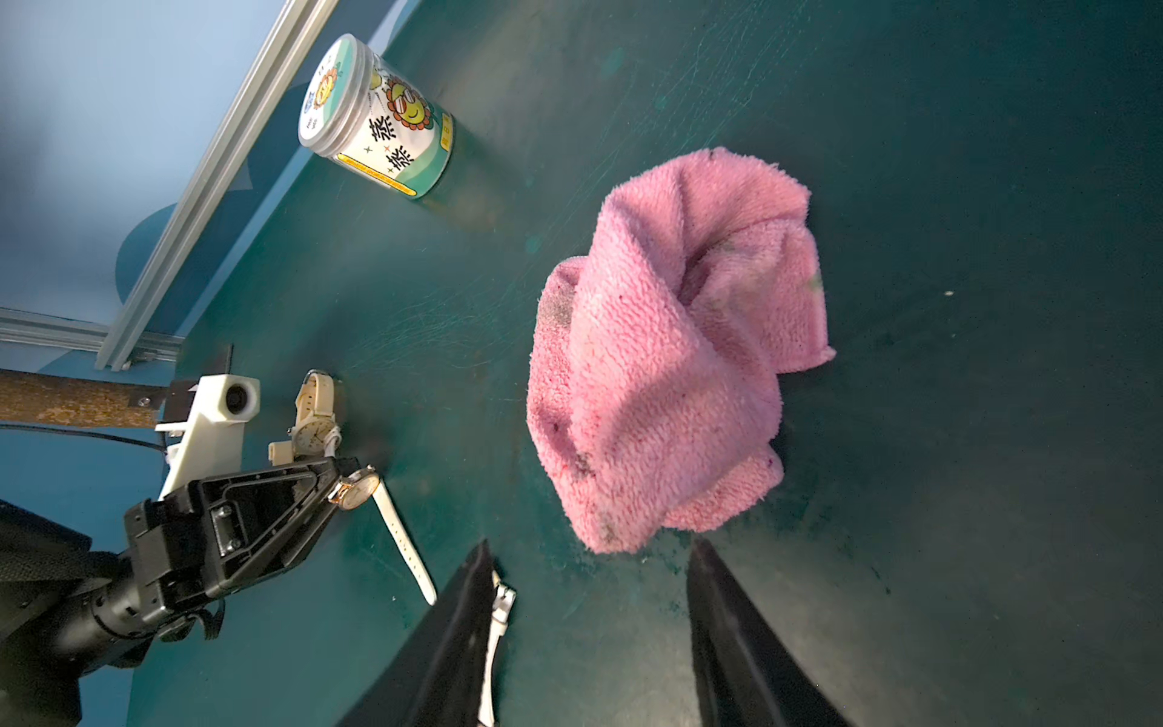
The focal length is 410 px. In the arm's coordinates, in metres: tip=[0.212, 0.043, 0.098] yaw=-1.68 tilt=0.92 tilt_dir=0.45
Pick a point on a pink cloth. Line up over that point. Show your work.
Pink cloth: at (676, 319)
Spot straight below the gripper: (583, 575)
Error right in the picture ≈ 0.016 m
Error up in the picture ≈ 0.063 m
Picture right, in the arm's axes = (cos(yaw), sin(yaw)) = (cos(-1.68), sin(-1.68)) = (-0.109, -0.994)
Picture up, in the arm's axes = (-sin(yaw), cos(yaw)) = (0.994, -0.109)
Move = error right · picture right + error up · picture up = 0.016 · (-0.109, -0.994) + 0.063 · (0.994, -0.109) = (0.061, -0.023) m
New position = tip + move = (0.212, 0.043) + (0.061, -0.023) = (0.273, 0.020) m
Distance to move = √(0.061² + (-0.023)²) = 0.065 m
Lined up before the move (within 0.02 m)? 0.065 ≥ 0.02, so no
